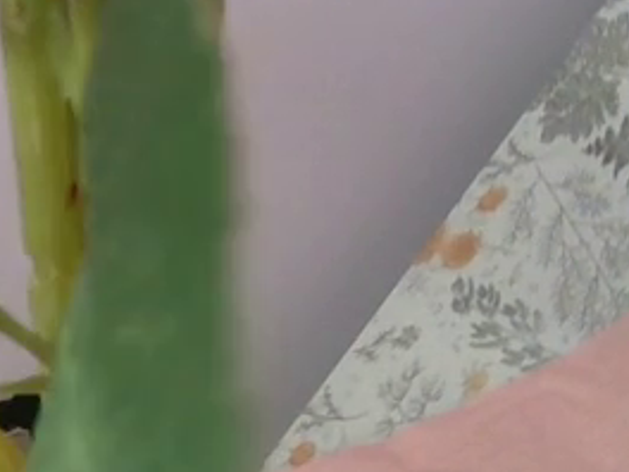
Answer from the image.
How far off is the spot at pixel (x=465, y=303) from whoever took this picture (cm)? 65.3 centimeters
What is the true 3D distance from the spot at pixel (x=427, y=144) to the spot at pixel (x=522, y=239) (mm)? 114 millimeters
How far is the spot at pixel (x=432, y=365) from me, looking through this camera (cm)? 64.2 centimeters
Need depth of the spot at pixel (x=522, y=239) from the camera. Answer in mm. 649 millimeters
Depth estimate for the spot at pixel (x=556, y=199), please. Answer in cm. 64.9 centimeters
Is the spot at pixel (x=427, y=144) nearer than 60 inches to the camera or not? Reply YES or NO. YES
